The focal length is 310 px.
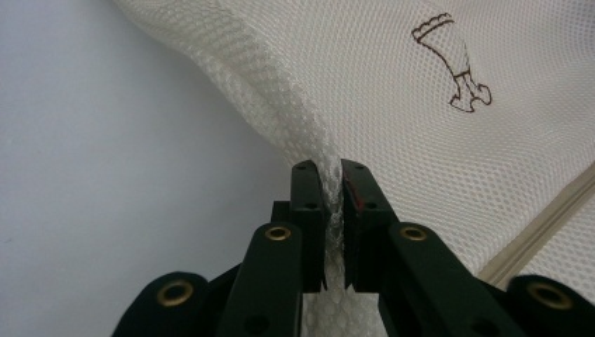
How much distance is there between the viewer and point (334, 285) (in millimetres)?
93

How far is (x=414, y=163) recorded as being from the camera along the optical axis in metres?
0.182

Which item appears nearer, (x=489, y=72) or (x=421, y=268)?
(x=421, y=268)

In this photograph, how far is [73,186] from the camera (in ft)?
0.527

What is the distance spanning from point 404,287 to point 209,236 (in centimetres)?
11.9

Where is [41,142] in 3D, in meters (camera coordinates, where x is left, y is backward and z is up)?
(0.143, -0.169, 0.015)

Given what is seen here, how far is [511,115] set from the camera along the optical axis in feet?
0.698

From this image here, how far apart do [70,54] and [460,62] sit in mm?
267

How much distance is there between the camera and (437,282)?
58 millimetres

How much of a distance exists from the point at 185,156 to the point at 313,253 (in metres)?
0.125

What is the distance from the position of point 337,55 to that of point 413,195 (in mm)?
95

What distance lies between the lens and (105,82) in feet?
0.634

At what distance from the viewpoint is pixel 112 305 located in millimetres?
139

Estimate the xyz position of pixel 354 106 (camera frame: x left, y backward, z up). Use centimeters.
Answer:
(-3.4, -18.5, 3.8)

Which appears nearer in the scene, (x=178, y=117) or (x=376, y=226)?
(x=376, y=226)

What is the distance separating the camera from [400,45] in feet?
0.668

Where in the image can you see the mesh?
[393, 106]

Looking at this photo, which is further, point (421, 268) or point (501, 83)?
point (501, 83)
